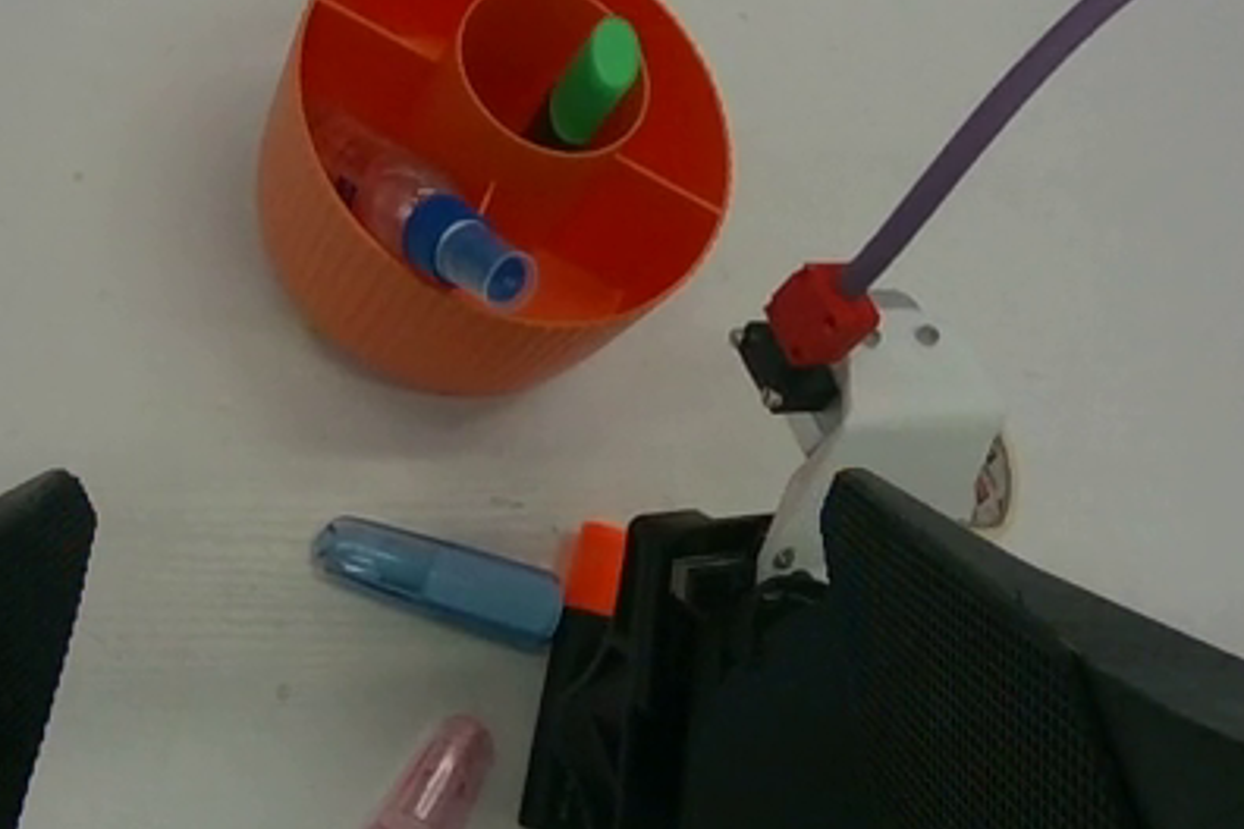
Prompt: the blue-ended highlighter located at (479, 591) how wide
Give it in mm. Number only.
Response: 25

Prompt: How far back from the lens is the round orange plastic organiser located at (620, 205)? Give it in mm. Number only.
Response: 412

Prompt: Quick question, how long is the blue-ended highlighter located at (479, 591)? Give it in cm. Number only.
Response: 8.6

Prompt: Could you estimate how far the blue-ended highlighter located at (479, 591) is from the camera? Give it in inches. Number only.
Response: 16.1

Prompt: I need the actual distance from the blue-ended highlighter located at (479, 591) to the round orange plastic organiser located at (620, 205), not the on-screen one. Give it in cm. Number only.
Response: 13.8

